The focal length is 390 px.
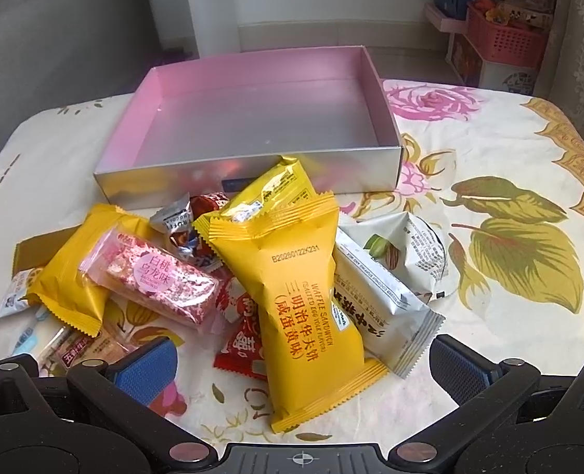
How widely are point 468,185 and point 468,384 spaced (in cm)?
25.4

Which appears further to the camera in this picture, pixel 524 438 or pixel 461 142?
pixel 461 142

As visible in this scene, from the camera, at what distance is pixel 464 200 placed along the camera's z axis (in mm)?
300

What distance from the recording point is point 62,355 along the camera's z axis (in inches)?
8.61

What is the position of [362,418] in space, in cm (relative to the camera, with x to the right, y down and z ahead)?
(3.9, 10.2, 20.0)

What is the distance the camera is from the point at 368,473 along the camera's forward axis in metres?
0.05

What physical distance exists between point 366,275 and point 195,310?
0.11m

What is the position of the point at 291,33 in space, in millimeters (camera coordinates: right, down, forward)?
(-6, -669, 1152)

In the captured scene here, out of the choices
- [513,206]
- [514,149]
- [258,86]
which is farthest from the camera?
[258,86]

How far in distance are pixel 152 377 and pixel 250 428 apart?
117mm

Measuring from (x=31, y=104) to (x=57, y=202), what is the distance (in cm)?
40.3

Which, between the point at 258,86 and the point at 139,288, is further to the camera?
the point at 258,86

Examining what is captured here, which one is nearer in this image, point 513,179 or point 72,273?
point 72,273

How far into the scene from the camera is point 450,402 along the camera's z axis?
200 millimetres

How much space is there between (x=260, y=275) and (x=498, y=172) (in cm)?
26.0

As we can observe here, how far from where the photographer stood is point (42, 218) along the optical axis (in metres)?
0.33

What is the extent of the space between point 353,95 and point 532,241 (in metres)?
0.24

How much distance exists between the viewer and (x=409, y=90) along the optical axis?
410 millimetres

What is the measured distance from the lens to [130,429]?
62 mm

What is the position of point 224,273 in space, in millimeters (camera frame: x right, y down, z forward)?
(-44, 24, 251)

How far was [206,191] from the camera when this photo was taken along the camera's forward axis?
306 mm

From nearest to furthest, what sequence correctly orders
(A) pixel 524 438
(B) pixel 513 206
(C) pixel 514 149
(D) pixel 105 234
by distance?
1. (A) pixel 524 438
2. (D) pixel 105 234
3. (B) pixel 513 206
4. (C) pixel 514 149

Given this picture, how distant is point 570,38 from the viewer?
0.57 metres
